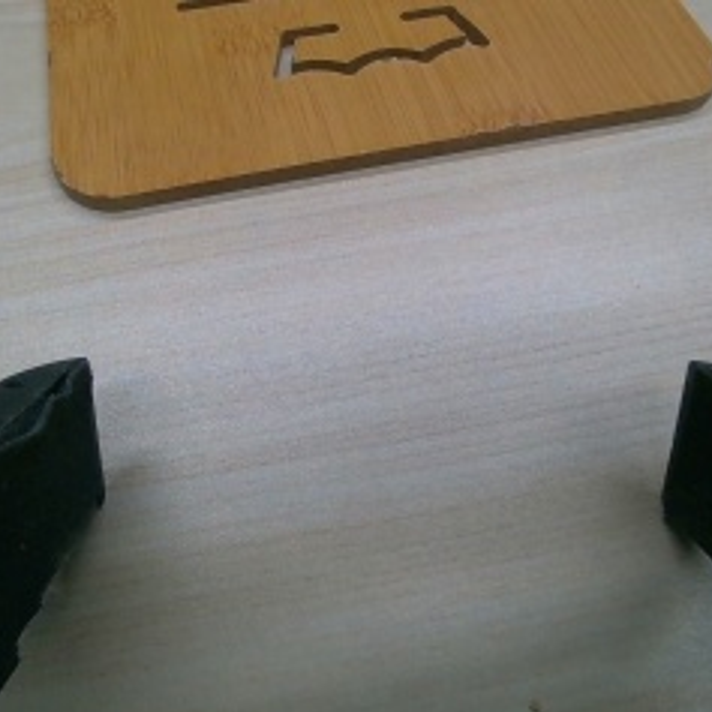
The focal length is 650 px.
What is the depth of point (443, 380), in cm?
11.2
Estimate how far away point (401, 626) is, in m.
0.095
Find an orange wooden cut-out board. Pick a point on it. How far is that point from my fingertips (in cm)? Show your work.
Where the fingertips would meet: at (380, 404), depth ≈ 11.4 cm
Orange wooden cut-out board: at (220, 94), depth ≈ 13.9 cm
Ahead = object depth - fingertip depth = 13.9 - 11.4 = 2.5 cm
Right of the fingertips ≈ -3.2 cm
Down from the fingertips ≈ -6.5 cm
Distance = √(ahead² + right² + down²) = √(2.5² + (-3.2)² + (-6.5)²) = 7.7 cm
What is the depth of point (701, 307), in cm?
11.8
